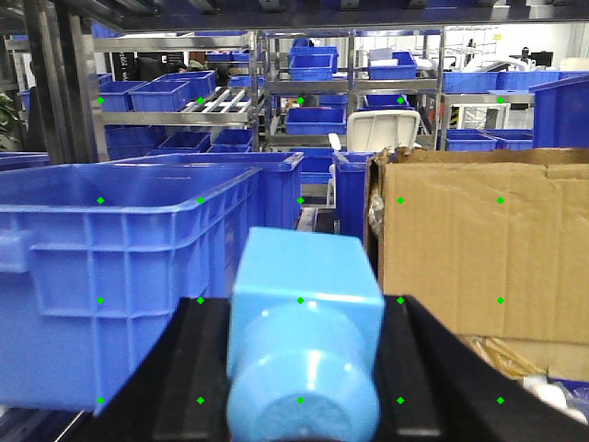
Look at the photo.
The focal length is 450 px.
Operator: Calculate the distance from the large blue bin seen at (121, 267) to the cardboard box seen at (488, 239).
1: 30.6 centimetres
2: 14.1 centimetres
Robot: 1
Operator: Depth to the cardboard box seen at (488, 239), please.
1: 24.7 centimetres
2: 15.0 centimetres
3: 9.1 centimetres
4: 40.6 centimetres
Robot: 4
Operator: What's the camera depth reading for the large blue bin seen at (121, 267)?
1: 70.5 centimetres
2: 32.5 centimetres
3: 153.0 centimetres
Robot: 2
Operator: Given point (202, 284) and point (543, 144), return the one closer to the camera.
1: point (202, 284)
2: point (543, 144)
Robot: 1
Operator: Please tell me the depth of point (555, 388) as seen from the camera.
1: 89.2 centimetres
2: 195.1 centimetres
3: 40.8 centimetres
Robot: 3
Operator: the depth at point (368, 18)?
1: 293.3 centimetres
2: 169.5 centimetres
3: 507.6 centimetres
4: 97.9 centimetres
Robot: 4
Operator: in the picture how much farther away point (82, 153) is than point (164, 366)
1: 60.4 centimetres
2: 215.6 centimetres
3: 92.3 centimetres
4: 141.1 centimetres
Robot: 3
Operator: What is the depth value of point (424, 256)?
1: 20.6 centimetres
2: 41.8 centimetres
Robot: 2
